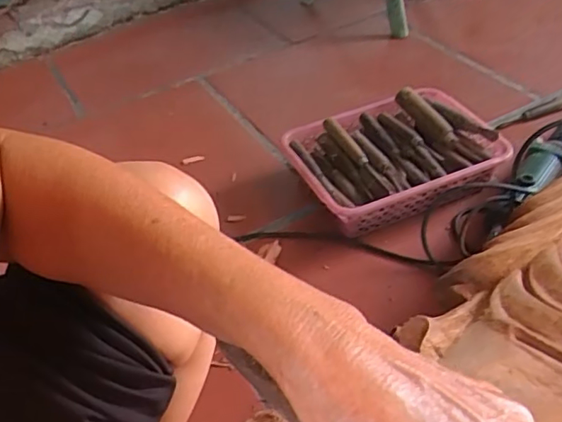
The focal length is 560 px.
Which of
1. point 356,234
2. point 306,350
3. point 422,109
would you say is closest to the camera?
point 306,350

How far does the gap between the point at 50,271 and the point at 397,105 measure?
773 millimetres

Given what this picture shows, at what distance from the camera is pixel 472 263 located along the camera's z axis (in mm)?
627

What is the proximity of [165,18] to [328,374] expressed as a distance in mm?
1483

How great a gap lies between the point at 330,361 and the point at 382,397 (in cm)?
2.2

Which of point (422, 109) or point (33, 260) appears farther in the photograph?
point (422, 109)

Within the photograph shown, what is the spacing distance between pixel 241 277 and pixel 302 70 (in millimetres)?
1141

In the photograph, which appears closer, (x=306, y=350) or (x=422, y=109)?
(x=306, y=350)

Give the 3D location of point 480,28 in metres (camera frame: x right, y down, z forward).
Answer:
(0.479, -0.438, 1.354)

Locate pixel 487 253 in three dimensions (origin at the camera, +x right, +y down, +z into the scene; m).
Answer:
(0.230, 0.047, 0.628)

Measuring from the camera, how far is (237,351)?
0.871 feet

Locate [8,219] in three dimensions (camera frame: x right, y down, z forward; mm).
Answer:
(-142, 5, 294)

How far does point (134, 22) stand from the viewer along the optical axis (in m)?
1.498

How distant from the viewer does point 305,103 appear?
4.383ft

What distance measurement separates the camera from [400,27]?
4.230 ft

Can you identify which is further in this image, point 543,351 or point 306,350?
point 543,351

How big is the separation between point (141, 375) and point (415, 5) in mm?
1298

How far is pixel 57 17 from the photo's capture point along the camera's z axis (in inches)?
55.41

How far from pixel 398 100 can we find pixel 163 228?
30.60 inches

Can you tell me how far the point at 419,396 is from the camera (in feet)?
0.661

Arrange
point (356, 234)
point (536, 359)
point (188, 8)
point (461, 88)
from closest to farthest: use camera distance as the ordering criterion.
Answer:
1. point (536, 359)
2. point (356, 234)
3. point (461, 88)
4. point (188, 8)

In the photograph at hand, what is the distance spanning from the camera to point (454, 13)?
1.377 m

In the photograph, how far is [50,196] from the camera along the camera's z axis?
27.9 cm
